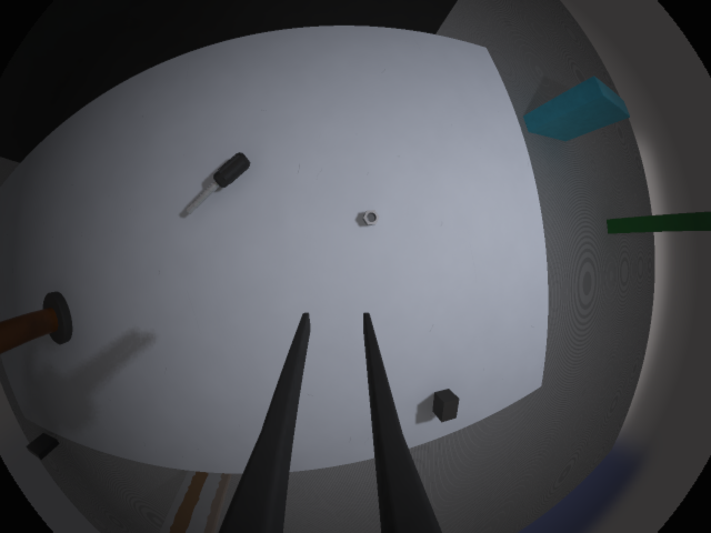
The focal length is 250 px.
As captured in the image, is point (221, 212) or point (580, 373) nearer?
point (221, 212)

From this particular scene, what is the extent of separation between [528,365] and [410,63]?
52.7 cm

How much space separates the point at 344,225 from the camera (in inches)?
10.98

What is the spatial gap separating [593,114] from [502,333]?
1.547 metres

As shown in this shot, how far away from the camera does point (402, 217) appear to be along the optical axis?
289 millimetres

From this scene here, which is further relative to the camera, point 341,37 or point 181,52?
point 181,52

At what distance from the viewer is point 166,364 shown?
9.75 inches

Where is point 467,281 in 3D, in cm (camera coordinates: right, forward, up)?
(14.7, 30.8, -2.0)

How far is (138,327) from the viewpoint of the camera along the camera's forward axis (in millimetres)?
239

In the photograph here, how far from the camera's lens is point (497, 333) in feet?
1.055

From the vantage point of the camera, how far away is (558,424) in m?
1.373

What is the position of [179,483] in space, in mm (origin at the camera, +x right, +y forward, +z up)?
(-1152, 894, -1421)

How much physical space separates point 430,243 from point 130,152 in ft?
1.426

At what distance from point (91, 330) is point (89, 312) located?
28 millimetres

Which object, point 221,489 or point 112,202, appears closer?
point 112,202

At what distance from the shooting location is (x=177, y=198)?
9.59 inches

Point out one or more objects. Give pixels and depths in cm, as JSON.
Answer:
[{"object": "screwdriver", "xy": [223, 178], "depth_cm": 23.4}, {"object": "block", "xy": [446, 404], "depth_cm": 27.9}, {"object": "nut", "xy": [374, 214], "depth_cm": 27.7}]

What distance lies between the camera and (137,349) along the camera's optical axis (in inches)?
9.40
